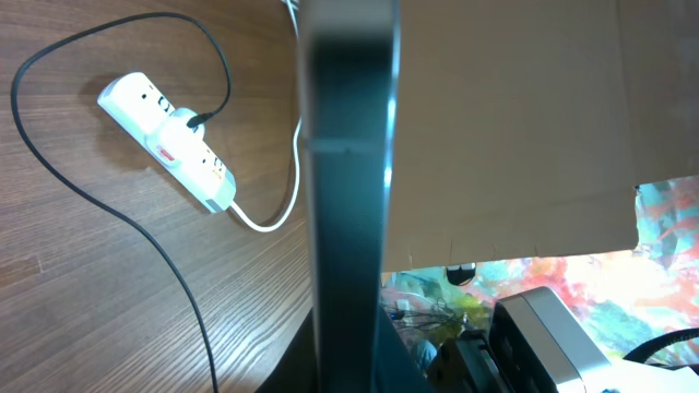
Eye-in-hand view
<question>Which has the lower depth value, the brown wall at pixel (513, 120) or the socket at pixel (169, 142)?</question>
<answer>Pretty sure it's the socket.</answer>
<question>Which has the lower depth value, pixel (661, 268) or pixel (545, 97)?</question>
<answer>Pretty sure it's pixel (545, 97).</answer>
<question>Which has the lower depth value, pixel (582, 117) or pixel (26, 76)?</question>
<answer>Pretty sure it's pixel (26, 76).</answer>
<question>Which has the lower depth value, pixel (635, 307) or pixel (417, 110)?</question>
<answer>Pretty sure it's pixel (417, 110).</answer>
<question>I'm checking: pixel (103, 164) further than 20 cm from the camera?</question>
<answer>Yep</answer>
